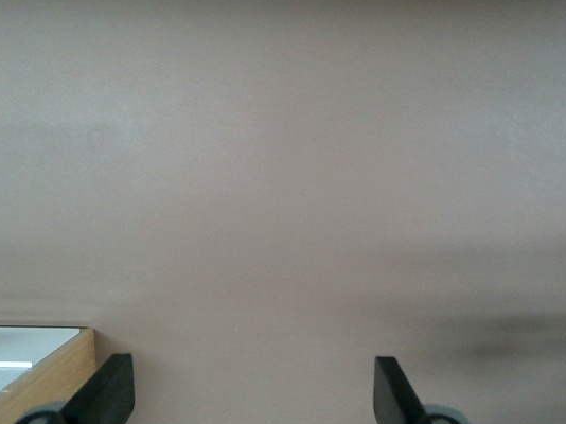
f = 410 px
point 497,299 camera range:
52.9 centimetres
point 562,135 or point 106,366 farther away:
Point 562,135
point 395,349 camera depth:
54.1 centimetres
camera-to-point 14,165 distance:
53.6 centimetres
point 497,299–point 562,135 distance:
22.2 centimetres
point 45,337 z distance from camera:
51.8 centimetres
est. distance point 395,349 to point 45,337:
45.4 centimetres
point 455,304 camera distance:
53.2 centimetres
